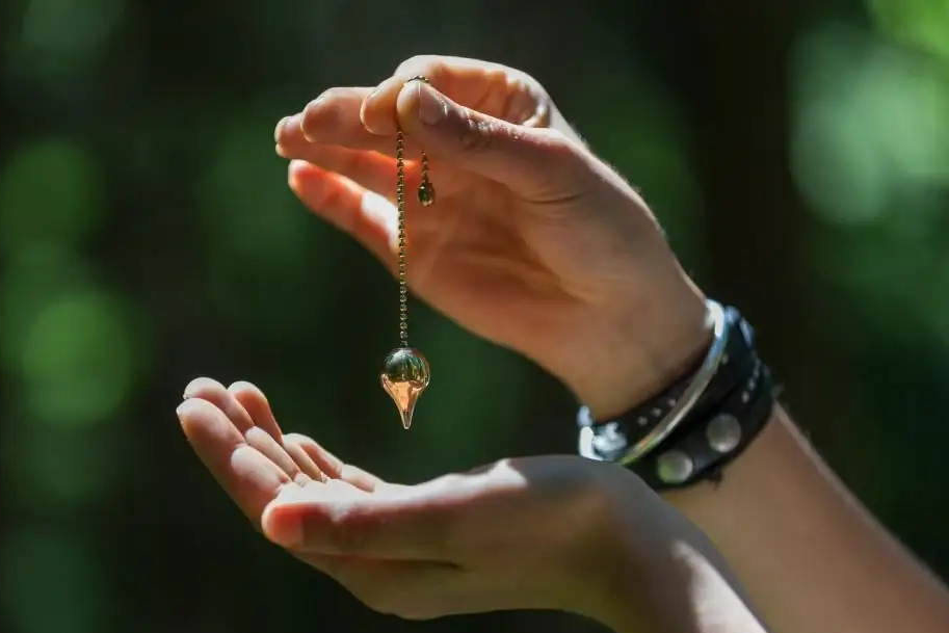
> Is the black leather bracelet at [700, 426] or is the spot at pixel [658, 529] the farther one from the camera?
The black leather bracelet at [700, 426] sits farther back.
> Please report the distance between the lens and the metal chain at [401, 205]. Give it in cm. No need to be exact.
Approximately 51 centimeters.
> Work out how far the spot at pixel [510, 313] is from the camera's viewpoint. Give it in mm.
That's 562 millimeters.
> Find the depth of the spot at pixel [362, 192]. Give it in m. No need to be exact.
It's 0.57 meters away.
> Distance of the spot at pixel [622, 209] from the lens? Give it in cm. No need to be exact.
53 centimeters, roughly.
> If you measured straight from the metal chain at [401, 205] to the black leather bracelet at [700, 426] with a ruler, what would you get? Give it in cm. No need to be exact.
It comes to 13 centimeters.
